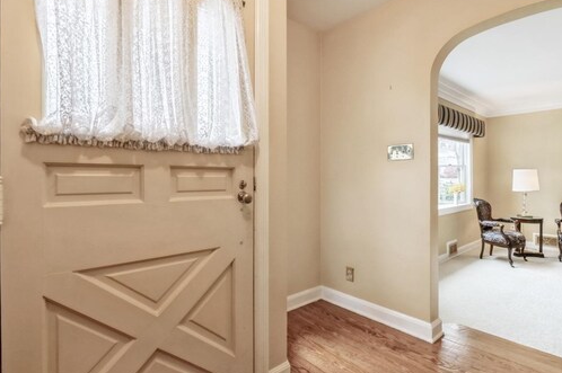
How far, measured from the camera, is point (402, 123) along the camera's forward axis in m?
2.26

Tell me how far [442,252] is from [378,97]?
2.99 m

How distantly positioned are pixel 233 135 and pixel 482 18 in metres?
1.76

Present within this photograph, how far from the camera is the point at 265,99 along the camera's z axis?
1569 millimetres

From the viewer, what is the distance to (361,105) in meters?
2.54

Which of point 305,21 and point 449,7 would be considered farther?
point 305,21

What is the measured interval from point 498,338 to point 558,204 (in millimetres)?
4162

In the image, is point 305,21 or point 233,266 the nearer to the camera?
point 233,266

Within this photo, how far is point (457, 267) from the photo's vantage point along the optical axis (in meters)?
3.94

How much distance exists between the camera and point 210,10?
4.51 feet

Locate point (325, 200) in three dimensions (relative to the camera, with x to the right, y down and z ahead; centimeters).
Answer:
(44, 13, 288)

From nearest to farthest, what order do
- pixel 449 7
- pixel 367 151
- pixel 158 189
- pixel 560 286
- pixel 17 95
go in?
pixel 17 95 < pixel 158 189 < pixel 449 7 < pixel 367 151 < pixel 560 286

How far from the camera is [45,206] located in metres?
1.06

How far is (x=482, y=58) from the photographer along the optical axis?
127 inches

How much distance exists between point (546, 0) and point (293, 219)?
2.21 m

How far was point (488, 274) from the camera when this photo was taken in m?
3.64

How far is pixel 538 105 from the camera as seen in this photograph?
4857mm

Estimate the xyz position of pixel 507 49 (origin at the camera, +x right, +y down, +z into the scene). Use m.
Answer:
(2.37, -1.44, 2.97)

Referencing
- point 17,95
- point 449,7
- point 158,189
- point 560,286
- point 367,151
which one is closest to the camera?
point 17,95

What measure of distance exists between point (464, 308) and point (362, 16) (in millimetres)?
2799

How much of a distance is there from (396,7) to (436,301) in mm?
2290

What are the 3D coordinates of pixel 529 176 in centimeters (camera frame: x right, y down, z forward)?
(399, -16, 452)

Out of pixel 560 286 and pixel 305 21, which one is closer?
pixel 305 21
